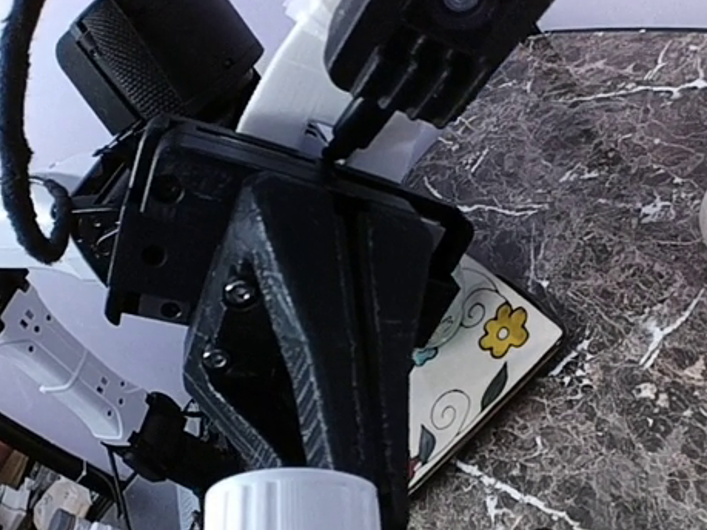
what depth is the cap at pixel column 294, row 524 at
Use a full sentence.

From the viewpoint of this photo, the cap at pixel column 294, row 524 is 7.0 centimetres away.

Distance of the surface at column 609, row 293 from the lens? Use a full sentence.

The depth of the surface at column 609, row 293 is 36.8 centimetres.

If you measured from the camera, would the surface at column 669, row 473 or the surface at column 643, row 258 be closer? Use a full sentence.

Comparing the surface at column 669, row 473 with the surface at column 643, row 258, the nearer to the camera is the surface at column 669, row 473.

Looking at this photo, what's the depth of the surface at column 279, row 102? Use a full sentence.

Along the camera's viewing axis, the surface at column 279, row 102 is 14.0 centimetres out.

Say how far the cap at pixel column 294, row 524 is from the surface at column 609, row 293. Use a full sentence.

Taking depth into account, the cap at pixel column 294, row 524 and the surface at column 609, row 293 are 36.1 centimetres apart.

What is the distance between the surface at column 643, row 258 and the surface at column 279, row 102, measured point to point? Use a full sentence.

A string stretched from the surface at column 643, row 258 to the surface at column 279, row 102 would measure 32.9 centimetres.

